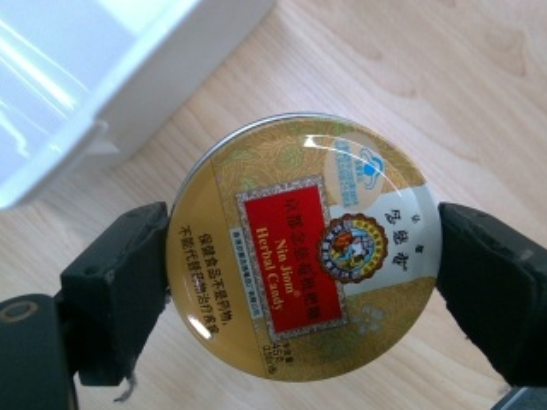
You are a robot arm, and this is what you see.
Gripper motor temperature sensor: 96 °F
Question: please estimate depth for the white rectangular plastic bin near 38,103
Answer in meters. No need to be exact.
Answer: 0.23 m.

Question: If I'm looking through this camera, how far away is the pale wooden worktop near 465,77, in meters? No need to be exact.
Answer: 0.24 m.

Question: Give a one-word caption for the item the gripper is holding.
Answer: Tin

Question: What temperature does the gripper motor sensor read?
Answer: 96 °F

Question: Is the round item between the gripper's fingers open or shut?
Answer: It is shut.

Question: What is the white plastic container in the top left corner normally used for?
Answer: It is normally used for holding or storing things.

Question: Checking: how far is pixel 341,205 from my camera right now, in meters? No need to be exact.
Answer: 0.08 m.

